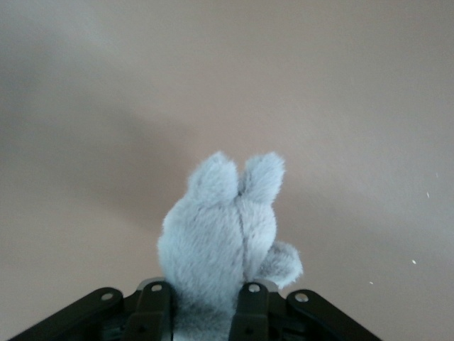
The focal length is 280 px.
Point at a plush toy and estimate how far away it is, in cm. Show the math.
Position in the image: (216, 244)
Endpoints: (159, 257), (274, 236)
Size in the image = sqrt((274 - 159)^2 + (257 - 236)^2) = 117 px
True size: about 5.3 cm
Depth = focal length * true size / size in the image = 280 * 5.3 / 117 = 12.7 cm
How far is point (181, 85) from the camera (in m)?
0.267
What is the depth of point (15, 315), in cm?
30.3
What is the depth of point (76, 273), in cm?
29.8
